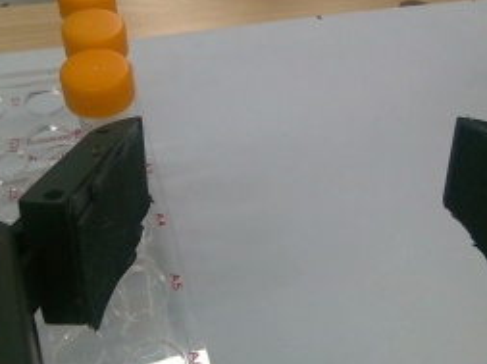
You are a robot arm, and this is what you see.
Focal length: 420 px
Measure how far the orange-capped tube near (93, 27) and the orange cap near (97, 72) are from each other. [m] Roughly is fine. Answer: Somewhere around 0.02 m.
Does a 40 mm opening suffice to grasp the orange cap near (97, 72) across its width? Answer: Yes.
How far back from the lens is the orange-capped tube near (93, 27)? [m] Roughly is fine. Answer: Somewhere near 0.14 m.
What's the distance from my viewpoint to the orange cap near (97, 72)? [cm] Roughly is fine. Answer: Depth: 12 cm.
